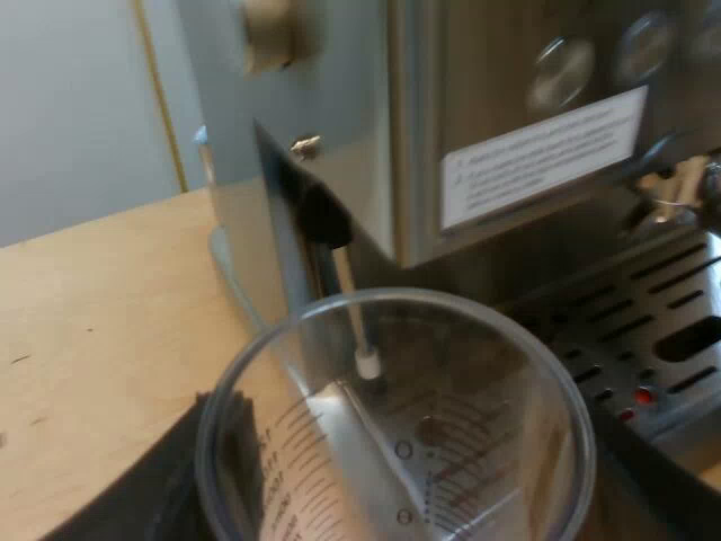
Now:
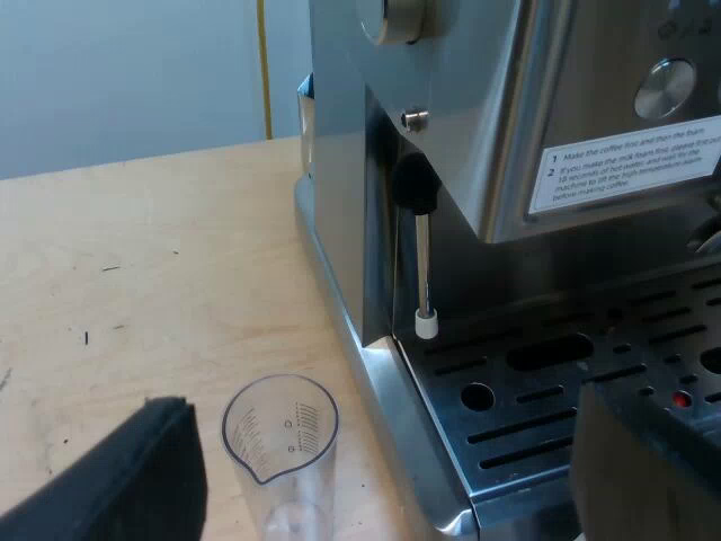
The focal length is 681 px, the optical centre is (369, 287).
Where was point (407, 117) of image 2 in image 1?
[298, 145]
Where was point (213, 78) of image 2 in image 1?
[117, 141]
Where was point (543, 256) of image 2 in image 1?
[476, 270]
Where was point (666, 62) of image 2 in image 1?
[560, 41]
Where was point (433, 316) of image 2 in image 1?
[373, 354]
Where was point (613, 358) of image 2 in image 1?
[565, 365]
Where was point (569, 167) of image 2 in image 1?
[477, 171]
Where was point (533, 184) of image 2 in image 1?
[441, 196]
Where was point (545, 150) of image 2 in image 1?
[446, 157]
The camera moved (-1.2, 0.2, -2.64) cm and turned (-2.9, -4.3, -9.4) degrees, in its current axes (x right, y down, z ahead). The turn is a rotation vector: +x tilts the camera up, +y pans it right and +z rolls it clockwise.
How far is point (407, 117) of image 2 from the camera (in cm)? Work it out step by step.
Match in image 1: (298, 145)
Lens distortion: small
With the camera's turn undone = (298, 145) rotated by (2.9, 4.3, 9.4) degrees = (376, 104)
Parallax in x = 376 - 407 = -31 px
Pixels from centre = 376 - 369 = 7 px
Depth = (focal length * move right - pixels from centre * move ahead) / parallax = (681 * (-1.2) - 7 * (-2.64)) / (-31) = (-817.2 - (-18.48)) / (-31) = -798.72 / (-31) = 25.8 cm
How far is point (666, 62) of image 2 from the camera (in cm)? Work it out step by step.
Match in image 1: (560, 41)
Lens distortion: small
With the camera's turn undone = (560, 41) rotated by (2.9, 4.3, 9.4) degrees = (663, 35)
Parallax in y = 35 - 62 = -27 px
Pixels from centre = 35 - 287 = -252 px
Depth = (focal length * move down - pixels from centre * move ahead) / parallax = (681 * 0.2 - (-252) * (-2.64)) / (-27) = (136.2 - 665.28) / (-27) = -529.08 / (-27) = 19.6 cm
